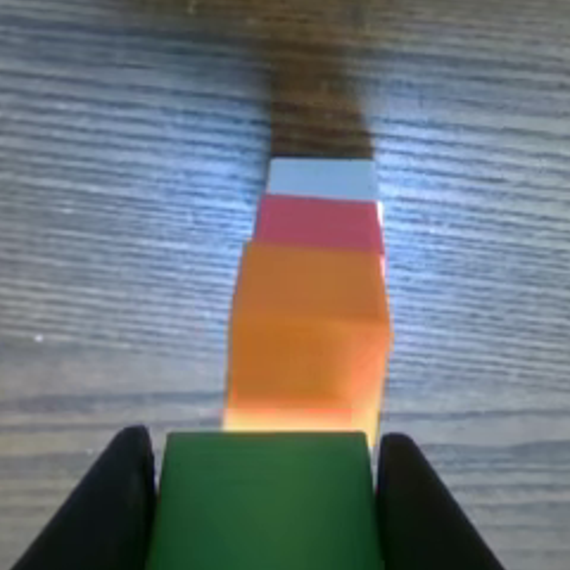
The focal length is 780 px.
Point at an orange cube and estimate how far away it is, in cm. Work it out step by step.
Location: (309, 326)
Edges: (231, 334), (387, 347)
Apparent span = √((387 − 231)² + (347 − 334)²) = 157 px
Physical span ≈ 2.5 cm
Distance = focal length × physical span / apparent span = 780 × 2.5 / 157 = 12.4 cm
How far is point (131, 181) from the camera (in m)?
0.196
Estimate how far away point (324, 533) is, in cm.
7.8
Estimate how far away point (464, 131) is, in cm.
18.7
